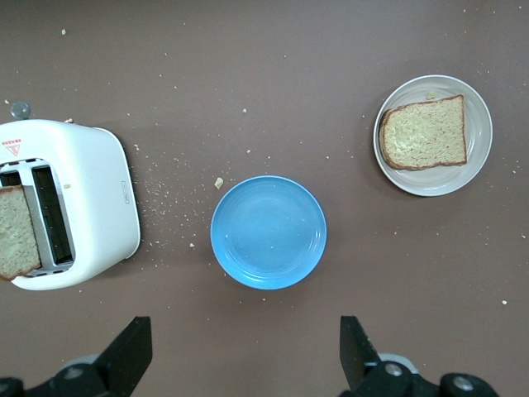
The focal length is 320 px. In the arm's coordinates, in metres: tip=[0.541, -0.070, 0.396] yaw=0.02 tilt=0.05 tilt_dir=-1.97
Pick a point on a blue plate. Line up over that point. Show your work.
Blue plate: at (269, 227)
Going straight down, the gripper lands at: (266, 206)
Error right in the picture ≈ 0.003 m
Error up in the picture ≈ -0.038 m
Picture right, in the arm's axes = (cos(yaw), sin(yaw)) = (cos(0.02), sin(0.02)) = (1.000, 0.020)
Picture up, in the arm's axes = (-sin(yaw), cos(yaw)) = (-0.020, 1.000)
Move = error right · picture right + error up · picture up = 0.003 · (1.000, 0.020) + (-0.038) · (-0.020, 1.000) = (0.004, -0.038) m
New position = tip + move = (0.541, -0.070) + (0.004, -0.038) = (0.545, -0.108) m
Length of the move = √(0.004² + (-0.038)²) = 0.038 m
Already lined up (within 0.02 m)? 0.038 ≥ 0.02, so no
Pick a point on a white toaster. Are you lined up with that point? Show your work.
White toaster: at (70, 167)
Going straight down, the gripper lands at: (266, 206)
Error right in the picture ≈ -0.242 m
Error up in the picture ≈ 0.078 m
Picture right, in the arm's axes = (cos(yaw), sin(yaw)) = (cos(0.02), sin(0.02)) = (1.000, 0.020)
Picture up, in the arm's axes = (-sin(yaw), cos(yaw)) = (-0.020, 1.000)
Move = error right · picture right + error up · picture up = -0.242 · (1.000, 0.020) + 0.078 · (-0.020, 1.000) = (-0.244, 0.073) m
New position = tip + move = (0.541, -0.070) + (-0.244, 0.073) = (0.297, 0.003) m
Length of the move = √((-0.244)² + 0.073²) = 0.255 m
Lined up (within 0.02 m)? 0.255 ≥ 0.02, so no
